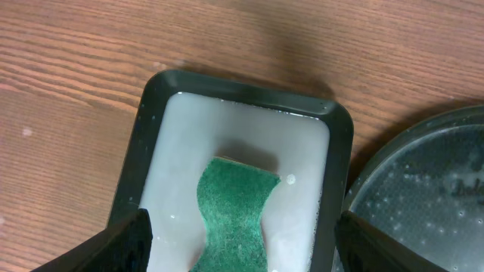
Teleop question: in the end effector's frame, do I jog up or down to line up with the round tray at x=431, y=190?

Down

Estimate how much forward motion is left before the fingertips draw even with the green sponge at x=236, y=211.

About 0.087 m

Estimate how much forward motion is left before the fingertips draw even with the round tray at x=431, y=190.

About 0.121 m

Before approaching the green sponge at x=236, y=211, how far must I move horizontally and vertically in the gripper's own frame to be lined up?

Left 0.006 m / down 0.076 m

